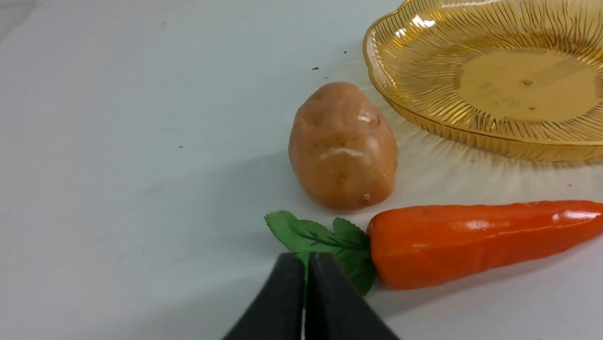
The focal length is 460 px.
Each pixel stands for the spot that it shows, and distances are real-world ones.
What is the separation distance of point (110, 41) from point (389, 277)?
0.45 m

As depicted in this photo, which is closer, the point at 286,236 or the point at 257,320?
the point at 257,320

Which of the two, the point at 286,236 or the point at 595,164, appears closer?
the point at 286,236

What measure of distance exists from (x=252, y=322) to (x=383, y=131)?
0.19 m

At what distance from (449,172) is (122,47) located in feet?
1.27

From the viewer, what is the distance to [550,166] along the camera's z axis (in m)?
0.29

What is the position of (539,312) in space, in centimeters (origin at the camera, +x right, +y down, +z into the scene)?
(11.2, 6.7, 22.2)

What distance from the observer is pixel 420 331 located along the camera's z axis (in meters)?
0.22

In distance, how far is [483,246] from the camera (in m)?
0.22

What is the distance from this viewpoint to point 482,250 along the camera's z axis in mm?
224

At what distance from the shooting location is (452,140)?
32.2 cm

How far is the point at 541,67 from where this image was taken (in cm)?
37.2

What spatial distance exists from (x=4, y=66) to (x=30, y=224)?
0.29 metres

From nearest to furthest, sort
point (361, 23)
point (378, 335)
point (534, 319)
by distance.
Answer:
1. point (378, 335)
2. point (534, 319)
3. point (361, 23)

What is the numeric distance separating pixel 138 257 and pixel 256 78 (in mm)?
208

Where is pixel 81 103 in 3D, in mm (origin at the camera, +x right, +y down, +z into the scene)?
(-205, -62, 433)

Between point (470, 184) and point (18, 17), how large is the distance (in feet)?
2.09

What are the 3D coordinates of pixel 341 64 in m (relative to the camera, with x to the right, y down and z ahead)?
(0.036, -0.097, 0.427)

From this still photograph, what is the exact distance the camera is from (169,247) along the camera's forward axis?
0.28 metres

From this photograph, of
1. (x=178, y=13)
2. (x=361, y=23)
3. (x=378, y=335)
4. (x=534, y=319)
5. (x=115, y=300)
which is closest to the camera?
(x=378, y=335)

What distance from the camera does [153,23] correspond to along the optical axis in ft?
1.83

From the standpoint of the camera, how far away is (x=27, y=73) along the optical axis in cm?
49.8
